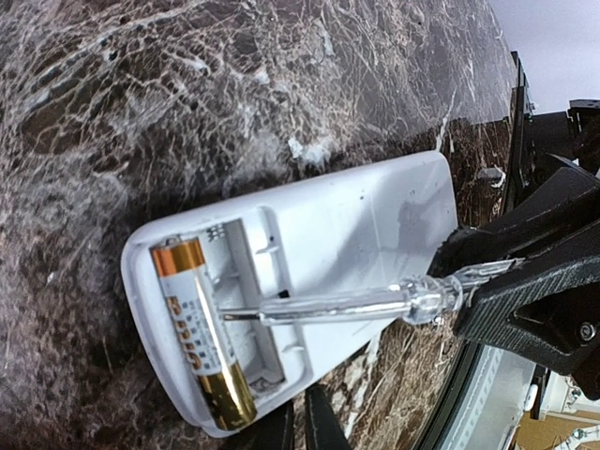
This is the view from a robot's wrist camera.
The camera sees the spot at pixel x=369, y=336 at a depth of 9.4 cm.
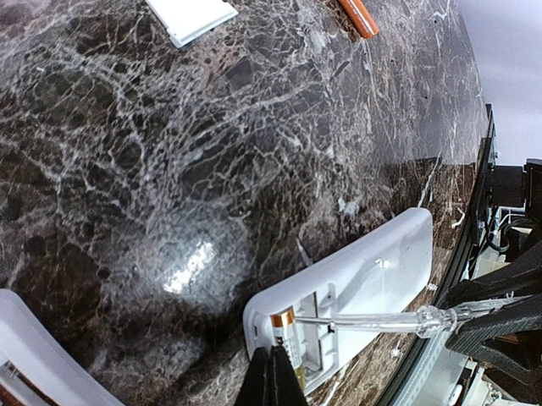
The camera sees the spot at pixel x=284, y=381 at a depth of 6.8 cm.
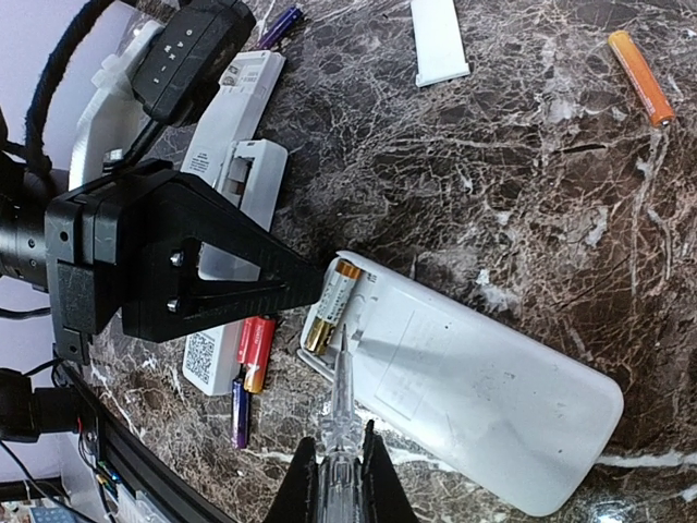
The camera sees the spot at pixel x=601, y=182 at a depth of 11.3 cm.
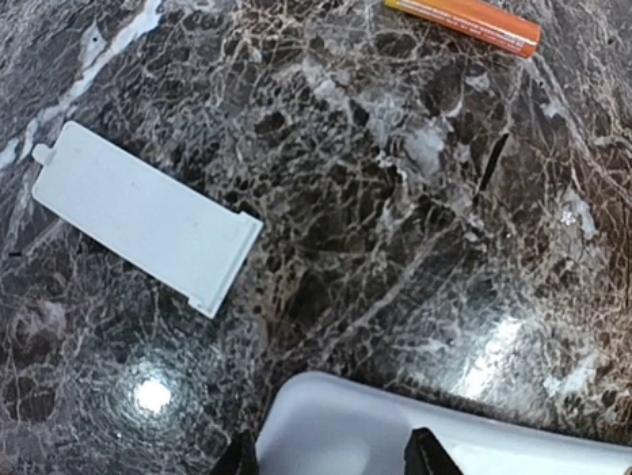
The camera sees the spot at pixel x=373, y=52 at a depth of 11.4 cm.
